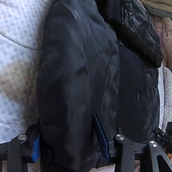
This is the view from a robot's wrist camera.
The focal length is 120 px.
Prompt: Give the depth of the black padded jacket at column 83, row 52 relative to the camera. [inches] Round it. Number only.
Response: 4

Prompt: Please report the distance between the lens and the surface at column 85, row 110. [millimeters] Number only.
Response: 96

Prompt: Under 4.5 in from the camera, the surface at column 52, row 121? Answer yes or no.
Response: Yes

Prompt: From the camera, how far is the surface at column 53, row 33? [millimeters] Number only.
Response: 89

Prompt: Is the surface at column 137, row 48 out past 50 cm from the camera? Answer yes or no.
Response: No

